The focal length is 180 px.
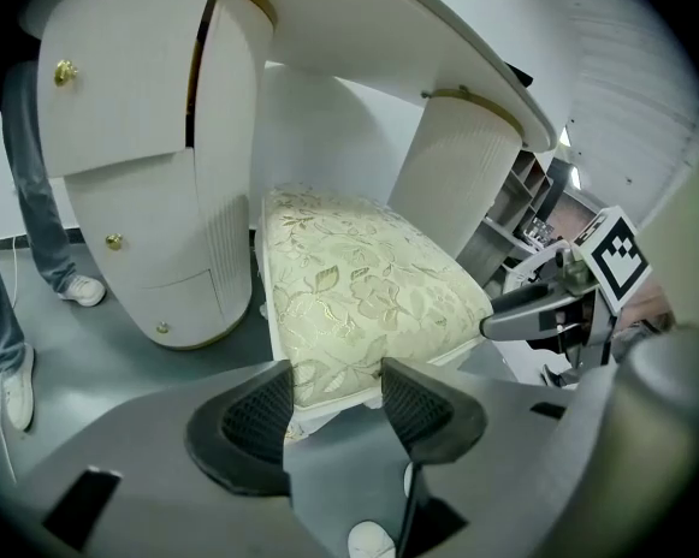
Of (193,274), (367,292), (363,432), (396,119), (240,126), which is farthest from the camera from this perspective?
(396,119)

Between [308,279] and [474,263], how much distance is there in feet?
3.81

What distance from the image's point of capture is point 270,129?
0.48 meters

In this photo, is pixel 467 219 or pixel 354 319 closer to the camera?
pixel 354 319

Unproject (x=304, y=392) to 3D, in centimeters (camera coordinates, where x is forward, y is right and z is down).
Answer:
(9.0, -2.4, 6.3)

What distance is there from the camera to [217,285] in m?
0.34

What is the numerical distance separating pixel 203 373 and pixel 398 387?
53.9cm

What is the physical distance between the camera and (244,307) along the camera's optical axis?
1.635ft

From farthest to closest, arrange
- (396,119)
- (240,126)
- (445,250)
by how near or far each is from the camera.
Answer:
1. (396,119)
2. (445,250)
3. (240,126)

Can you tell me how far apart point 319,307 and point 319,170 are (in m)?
0.70

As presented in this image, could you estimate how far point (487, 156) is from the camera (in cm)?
31.0

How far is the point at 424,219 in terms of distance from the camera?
459 mm

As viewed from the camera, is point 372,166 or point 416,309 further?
point 372,166

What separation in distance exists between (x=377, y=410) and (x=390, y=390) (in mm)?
476

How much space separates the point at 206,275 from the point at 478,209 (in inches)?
25.88

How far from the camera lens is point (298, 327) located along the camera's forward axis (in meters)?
0.10

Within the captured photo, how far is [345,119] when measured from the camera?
53.2cm

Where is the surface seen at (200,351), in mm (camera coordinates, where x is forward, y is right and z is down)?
(400, -415, 210)

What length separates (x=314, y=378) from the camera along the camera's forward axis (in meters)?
0.09

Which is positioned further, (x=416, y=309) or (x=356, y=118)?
(x=356, y=118)

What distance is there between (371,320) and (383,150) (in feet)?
2.60

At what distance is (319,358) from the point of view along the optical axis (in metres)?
0.10

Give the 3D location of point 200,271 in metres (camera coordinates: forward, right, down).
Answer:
(0.287, -0.287, -0.013)
